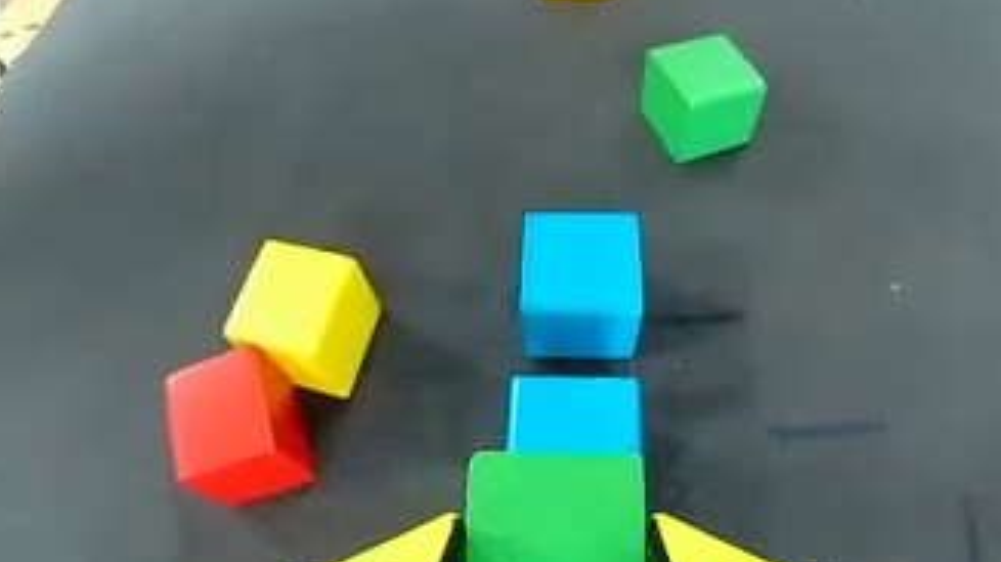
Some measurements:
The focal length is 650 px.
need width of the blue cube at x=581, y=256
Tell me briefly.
I'd estimate 29 mm.
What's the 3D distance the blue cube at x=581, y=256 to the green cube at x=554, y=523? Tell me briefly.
About 81 mm apart.
